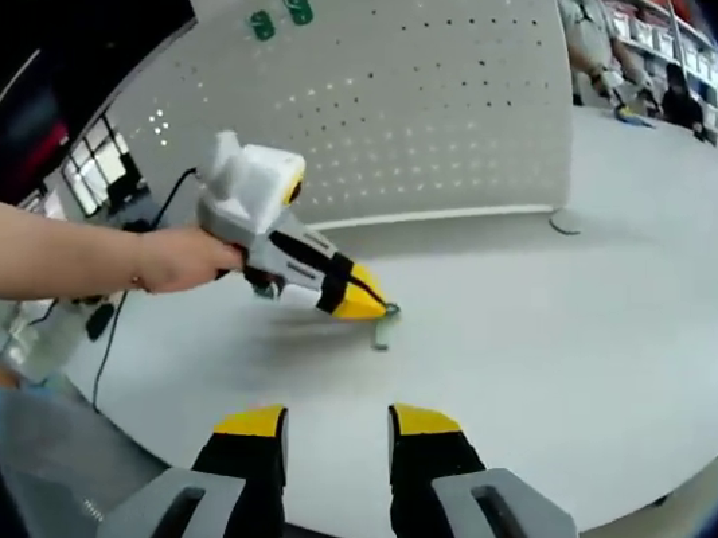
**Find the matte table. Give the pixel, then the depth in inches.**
<547, 346>, 8.0 in

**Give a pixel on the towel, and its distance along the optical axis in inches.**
Not in the image.

